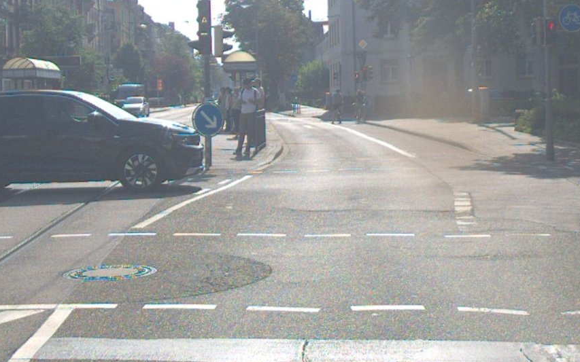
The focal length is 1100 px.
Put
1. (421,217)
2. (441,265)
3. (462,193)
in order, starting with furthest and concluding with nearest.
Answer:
(462,193) → (421,217) → (441,265)

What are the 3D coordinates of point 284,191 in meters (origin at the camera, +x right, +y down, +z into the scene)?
(-0.08, 0.15, 16.82)

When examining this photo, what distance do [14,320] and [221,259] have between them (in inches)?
112

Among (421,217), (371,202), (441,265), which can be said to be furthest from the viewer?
(371,202)

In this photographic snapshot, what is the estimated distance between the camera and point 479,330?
699cm

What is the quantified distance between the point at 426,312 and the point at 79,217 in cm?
711

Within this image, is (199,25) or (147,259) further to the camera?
(199,25)

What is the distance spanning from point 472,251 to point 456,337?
12.2 ft

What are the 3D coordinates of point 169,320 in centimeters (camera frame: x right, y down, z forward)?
(-80, 88, 742)

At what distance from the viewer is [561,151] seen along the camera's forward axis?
2636 centimetres

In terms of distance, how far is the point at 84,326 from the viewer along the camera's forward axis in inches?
284

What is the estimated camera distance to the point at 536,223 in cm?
1255

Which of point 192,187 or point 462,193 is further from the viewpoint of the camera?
point 192,187

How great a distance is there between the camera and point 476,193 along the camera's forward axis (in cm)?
1606

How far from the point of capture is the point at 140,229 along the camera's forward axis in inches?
485

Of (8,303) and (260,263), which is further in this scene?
(260,263)

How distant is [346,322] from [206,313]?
3.37 ft

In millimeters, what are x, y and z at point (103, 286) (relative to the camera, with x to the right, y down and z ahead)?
(-1449, 776, 8629)

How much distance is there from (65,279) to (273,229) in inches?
134

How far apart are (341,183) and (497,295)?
10.1 m

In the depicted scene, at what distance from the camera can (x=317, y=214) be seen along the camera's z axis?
45.3 feet

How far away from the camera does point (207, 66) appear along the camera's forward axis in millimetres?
22446

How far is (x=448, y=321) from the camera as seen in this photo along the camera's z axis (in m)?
7.25
